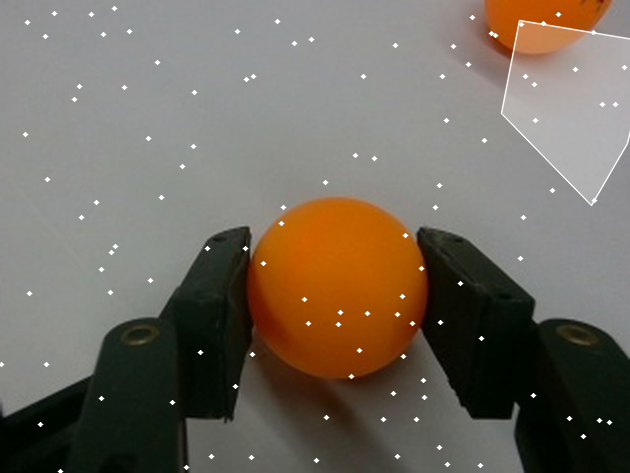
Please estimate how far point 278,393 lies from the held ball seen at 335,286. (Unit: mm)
45 mm
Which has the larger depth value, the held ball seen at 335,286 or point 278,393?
point 278,393
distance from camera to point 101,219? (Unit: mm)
122 mm
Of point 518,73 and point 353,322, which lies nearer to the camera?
point 353,322
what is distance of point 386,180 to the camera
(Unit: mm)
136 mm
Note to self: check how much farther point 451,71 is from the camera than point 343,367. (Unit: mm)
79 mm
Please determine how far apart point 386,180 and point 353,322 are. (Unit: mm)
71 mm
